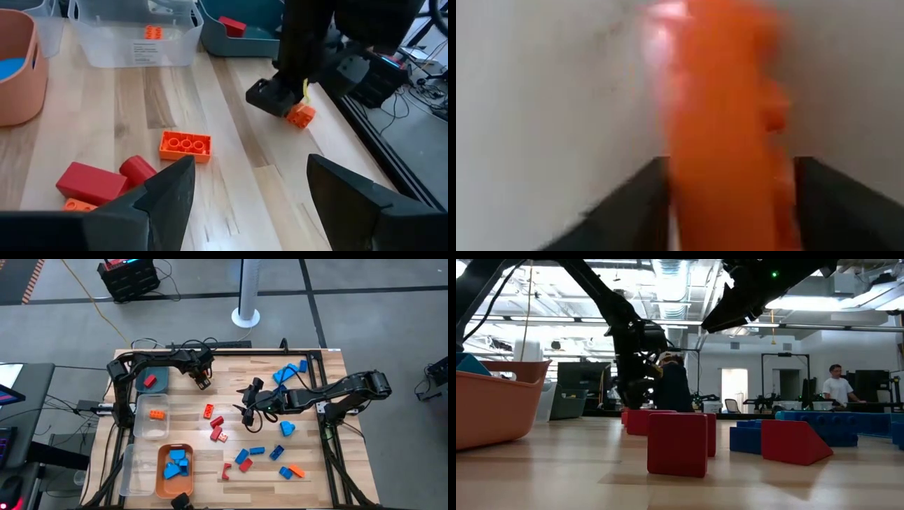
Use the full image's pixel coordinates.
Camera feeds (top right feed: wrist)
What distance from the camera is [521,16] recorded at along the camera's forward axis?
5.01 inches

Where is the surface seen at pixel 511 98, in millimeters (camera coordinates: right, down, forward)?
(-46, -8, 132)

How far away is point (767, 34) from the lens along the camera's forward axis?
0.303 ft

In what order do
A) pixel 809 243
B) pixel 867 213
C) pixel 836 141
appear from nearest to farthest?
pixel 867 213 < pixel 809 243 < pixel 836 141

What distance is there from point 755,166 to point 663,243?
2.3 centimetres

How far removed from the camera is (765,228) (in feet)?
0.309

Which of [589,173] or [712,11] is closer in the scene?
[712,11]

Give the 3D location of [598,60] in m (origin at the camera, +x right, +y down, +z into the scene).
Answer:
(-0.021, -0.017, 0.126)

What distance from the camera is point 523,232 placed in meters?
0.139

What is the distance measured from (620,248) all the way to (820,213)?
0.041 meters

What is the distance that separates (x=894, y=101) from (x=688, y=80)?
55mm

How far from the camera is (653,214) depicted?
8.0 centimetres

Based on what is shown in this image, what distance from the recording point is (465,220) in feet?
0.464

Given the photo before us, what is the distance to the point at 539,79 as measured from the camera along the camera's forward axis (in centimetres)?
13.0

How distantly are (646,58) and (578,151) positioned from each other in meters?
0.032

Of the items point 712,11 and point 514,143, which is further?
point 514,143

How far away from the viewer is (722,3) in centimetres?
8.9

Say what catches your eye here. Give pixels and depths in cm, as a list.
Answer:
- small orange studded brick [724, 147]: 9.2 cm
